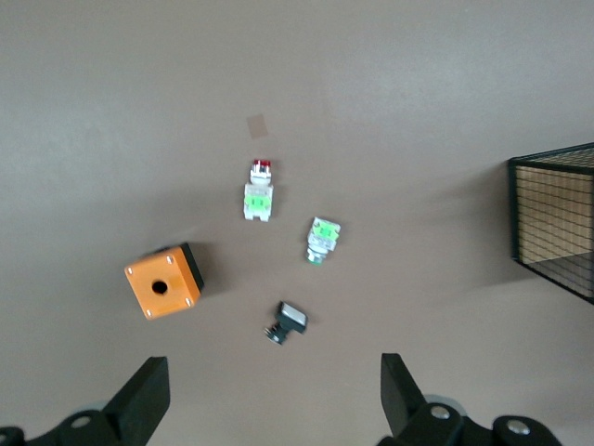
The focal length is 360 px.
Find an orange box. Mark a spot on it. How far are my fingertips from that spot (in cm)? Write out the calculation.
Where the fingertips would meet: pixel (277, 363), depth ~ 16.4 cm
Orange box: pixel (165, 281), depth ~ 47.8 cm
Forward = object depth - fingertip depth = 47.8 - 16.4 = 31.4 cm
Right of the fingertips ~ -16.8 cm
Down from the fingertips ~ 1.0 cm
Distance = sqrt(forward**2 + right**2 + down**2) = sqrt(31.4**2 + (-16.8)**2 + 1.0**2) = 35.6 cm
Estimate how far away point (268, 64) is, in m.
0.47
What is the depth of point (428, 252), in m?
0.54
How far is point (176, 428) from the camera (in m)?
0.61
